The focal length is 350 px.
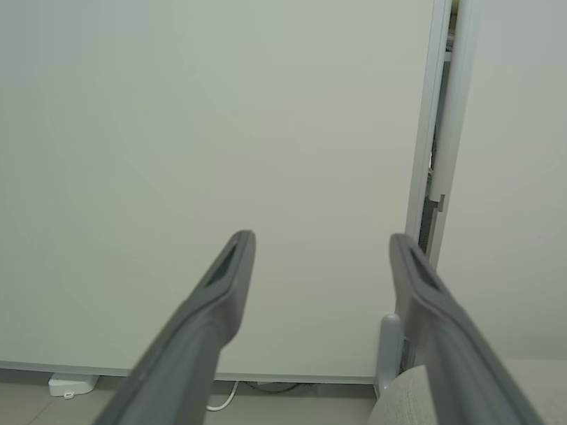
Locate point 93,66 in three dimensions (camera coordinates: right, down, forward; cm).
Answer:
(-32.1, -24.7, 62.0)

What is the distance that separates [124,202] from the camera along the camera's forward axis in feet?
2.223

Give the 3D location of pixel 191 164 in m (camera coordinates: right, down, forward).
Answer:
(-0.166, -0.086, 0.647)

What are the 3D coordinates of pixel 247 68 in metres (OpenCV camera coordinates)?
(-0.059, -0.243, 0.595)

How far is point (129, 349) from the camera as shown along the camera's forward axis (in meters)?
0.764

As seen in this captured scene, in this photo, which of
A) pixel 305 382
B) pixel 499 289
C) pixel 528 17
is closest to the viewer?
pixel 528 17

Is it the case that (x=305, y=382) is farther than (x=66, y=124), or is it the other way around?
(x=305, y=382)

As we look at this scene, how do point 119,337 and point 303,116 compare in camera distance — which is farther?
point 119,337

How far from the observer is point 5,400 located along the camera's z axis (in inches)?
31.11

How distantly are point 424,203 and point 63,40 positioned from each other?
27.35 inches

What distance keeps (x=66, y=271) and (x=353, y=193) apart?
1.939 feet

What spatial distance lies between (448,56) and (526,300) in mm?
513

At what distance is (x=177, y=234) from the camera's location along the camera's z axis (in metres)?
0.684

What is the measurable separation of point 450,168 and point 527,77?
19.8 cm

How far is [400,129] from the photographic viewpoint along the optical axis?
59.3 cm

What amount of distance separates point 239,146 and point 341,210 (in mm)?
220

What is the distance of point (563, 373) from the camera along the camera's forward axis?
1.173ft

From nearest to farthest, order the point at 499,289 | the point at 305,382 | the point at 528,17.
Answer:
1. the point at 528,17
2. the point at 499,289
3. the point at 305,382

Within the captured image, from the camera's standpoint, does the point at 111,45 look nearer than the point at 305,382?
Yes

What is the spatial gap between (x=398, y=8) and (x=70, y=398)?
1.037 m

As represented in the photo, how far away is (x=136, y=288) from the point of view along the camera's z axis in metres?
0.723

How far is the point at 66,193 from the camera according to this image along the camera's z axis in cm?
68.4

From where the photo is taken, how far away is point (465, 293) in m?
0.658
